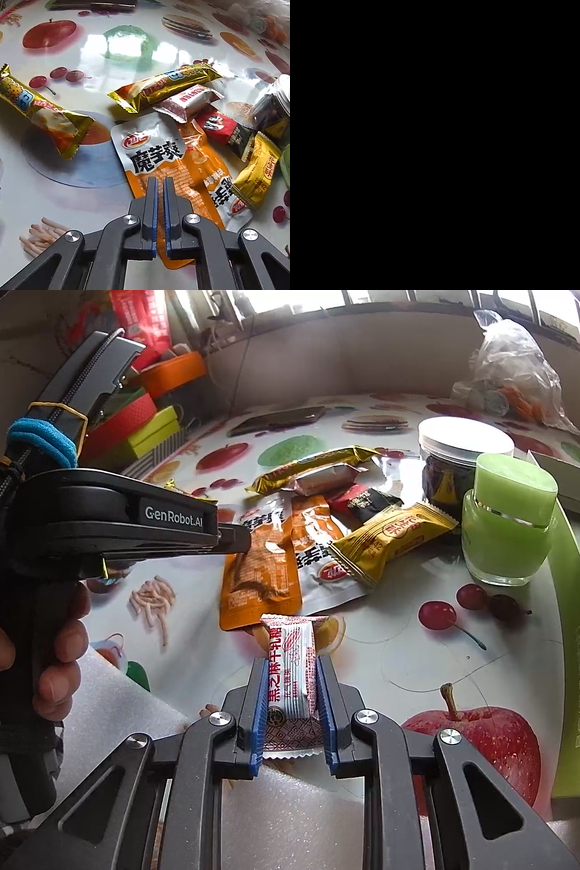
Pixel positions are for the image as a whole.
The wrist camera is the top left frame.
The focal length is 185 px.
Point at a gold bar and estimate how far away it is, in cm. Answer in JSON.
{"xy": [166, 86], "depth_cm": 16.6}
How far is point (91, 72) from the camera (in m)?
0.178
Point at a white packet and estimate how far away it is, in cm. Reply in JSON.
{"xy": [190, 99], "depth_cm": 16.3}
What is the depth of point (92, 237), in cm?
7.0
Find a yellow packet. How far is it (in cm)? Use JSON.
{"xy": [255, 175], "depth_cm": 14.1}
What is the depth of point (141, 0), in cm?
30.6
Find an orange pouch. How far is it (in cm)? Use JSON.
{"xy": [178, 175], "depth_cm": 13.9}
